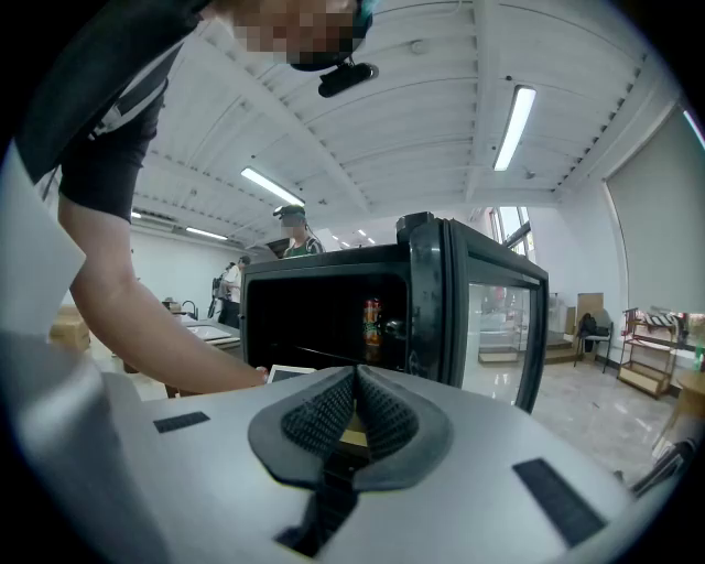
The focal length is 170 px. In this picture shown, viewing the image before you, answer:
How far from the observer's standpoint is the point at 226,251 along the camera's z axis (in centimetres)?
483.1

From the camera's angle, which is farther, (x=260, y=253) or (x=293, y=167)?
(x=260, y=253)

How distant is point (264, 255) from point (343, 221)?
370.0 centimetres

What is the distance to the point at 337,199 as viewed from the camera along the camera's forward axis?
342.1cm

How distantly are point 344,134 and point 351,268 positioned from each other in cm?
247.8

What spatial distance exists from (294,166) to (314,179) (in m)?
0.437

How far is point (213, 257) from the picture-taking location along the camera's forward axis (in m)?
4.448

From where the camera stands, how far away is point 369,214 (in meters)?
3.636

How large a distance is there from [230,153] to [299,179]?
123.2 centimetres

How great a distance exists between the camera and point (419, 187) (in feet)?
9.449

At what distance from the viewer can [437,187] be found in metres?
2.815

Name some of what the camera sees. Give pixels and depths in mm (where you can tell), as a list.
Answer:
- bottle [373,325]: 404 mm
- fridge [332,321]
- glass door [501,321]

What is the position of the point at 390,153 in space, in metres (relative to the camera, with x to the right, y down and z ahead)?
(0.531, -1.906, 2.105)

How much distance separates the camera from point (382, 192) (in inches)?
122.52

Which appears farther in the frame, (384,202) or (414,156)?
(384,202)

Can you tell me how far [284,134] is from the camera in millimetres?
1700

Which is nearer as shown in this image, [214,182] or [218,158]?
[218,158]

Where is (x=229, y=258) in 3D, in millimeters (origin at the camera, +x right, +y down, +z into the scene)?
(-4352, -780, 4943)
